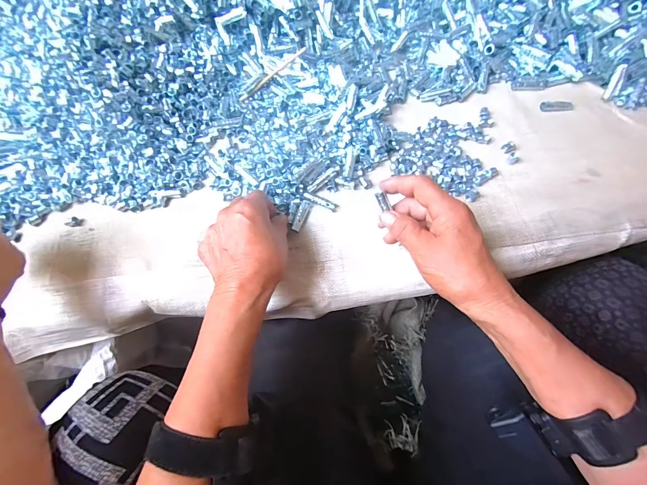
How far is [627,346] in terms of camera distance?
320 mm

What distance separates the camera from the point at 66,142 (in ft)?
1.246

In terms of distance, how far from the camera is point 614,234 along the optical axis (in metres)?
0.334

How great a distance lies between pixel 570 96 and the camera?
41.5 centimetres

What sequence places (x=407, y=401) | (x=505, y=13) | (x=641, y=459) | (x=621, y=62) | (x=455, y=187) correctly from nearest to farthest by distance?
(x=641, y=459) → (x=455, y=187) → (x=621, y=62) → (x=505, y=13) → (x=407, y=401)

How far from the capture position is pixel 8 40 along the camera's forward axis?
40.0 centimetres

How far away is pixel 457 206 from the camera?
252 millimetres

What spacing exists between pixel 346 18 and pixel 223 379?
0.521m

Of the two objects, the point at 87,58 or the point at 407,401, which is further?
the point at 407,401

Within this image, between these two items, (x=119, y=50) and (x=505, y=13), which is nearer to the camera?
(x=119, y=50)

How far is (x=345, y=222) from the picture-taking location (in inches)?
14.09

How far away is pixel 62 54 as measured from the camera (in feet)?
1.192

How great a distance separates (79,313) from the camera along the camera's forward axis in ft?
1.100

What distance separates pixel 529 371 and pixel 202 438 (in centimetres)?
24.6

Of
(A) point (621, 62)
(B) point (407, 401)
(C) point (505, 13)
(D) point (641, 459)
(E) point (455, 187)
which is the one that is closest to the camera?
(D) point (641, 459)

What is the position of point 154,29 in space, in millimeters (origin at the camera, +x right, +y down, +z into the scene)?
(-227, -287, 412)

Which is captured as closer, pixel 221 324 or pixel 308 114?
pixel 221 324

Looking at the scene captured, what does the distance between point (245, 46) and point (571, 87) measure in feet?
1.506

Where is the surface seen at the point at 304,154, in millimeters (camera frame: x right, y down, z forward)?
(-24, -107, 376)

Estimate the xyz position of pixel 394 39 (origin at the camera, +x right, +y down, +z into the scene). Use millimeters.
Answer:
(107, -304, 460)

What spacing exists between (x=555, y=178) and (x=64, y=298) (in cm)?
57.6

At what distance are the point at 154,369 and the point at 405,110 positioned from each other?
17.00 inches

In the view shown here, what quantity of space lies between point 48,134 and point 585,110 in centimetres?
68.7
